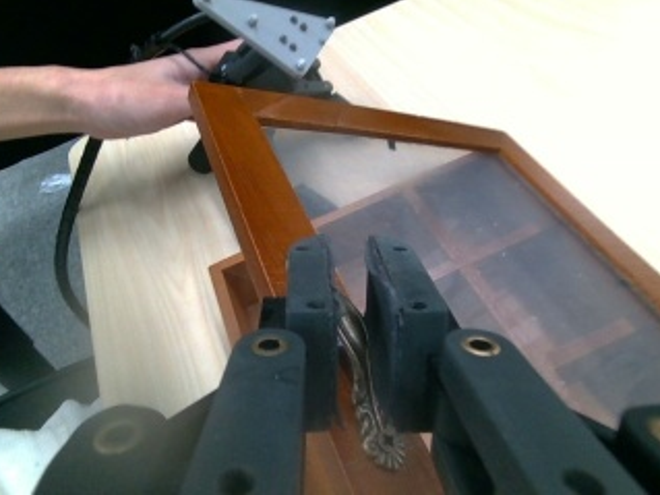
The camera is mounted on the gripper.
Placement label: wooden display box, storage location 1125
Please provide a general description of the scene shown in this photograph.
A dark gripper is positioned around an ornate metal handle on the wooden-framed, transparent lid of a compartmented box. The box rests on a light wood-grain table, and the lid appears to be raised. A person's hand is visible at the upper left, near a device with a grey metal plate.
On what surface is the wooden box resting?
The wooden box is resting on a light wood-grain table.
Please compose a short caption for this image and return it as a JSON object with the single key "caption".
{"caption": "A robotic gripper at the handle of a wooden box with a transparent lid"}
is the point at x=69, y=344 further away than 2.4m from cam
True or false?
false
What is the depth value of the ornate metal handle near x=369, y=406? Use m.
roughly 0.095m
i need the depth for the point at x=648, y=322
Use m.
roughly 0.225m
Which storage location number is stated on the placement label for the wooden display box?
Storage location 1125
